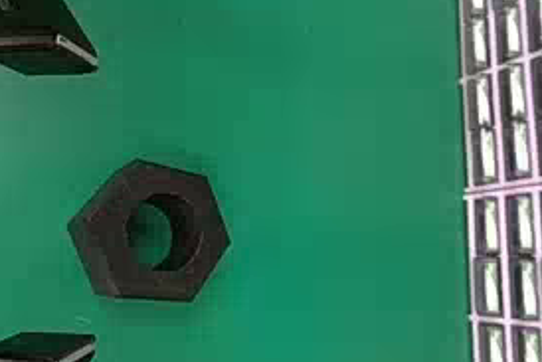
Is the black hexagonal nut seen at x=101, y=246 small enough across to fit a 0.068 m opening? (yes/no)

No

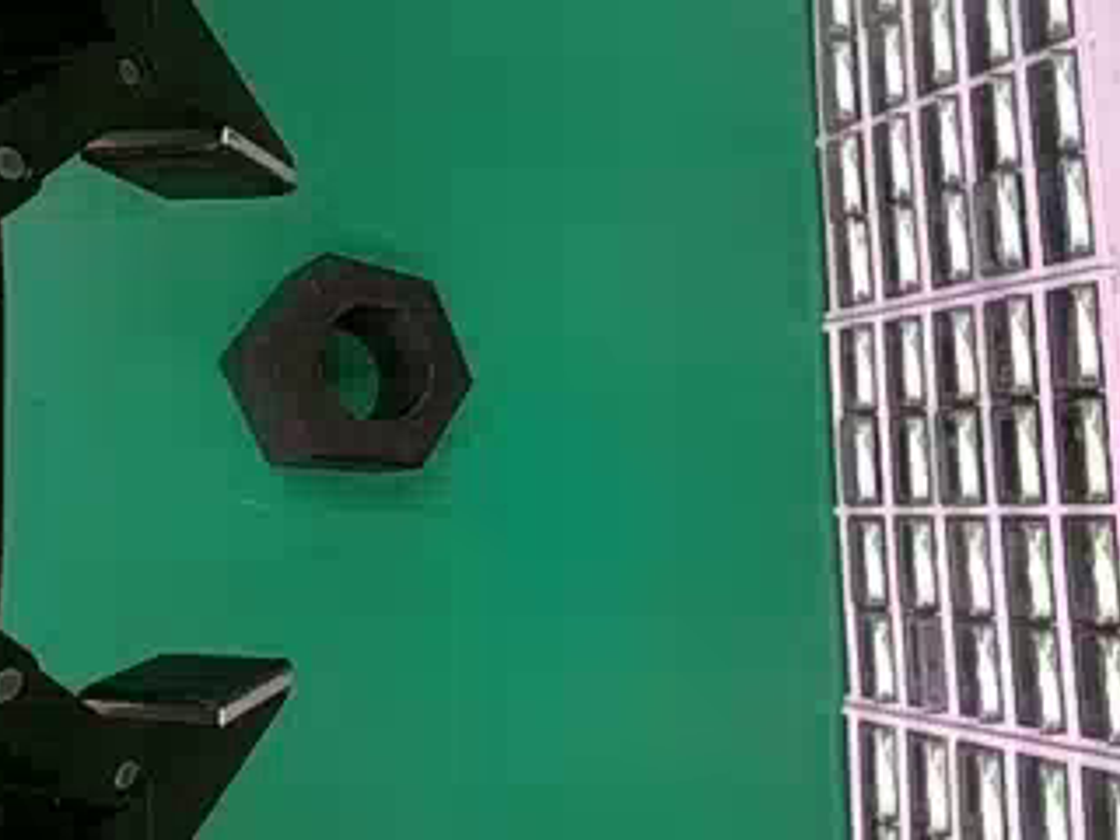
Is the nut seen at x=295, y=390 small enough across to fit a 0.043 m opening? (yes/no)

No

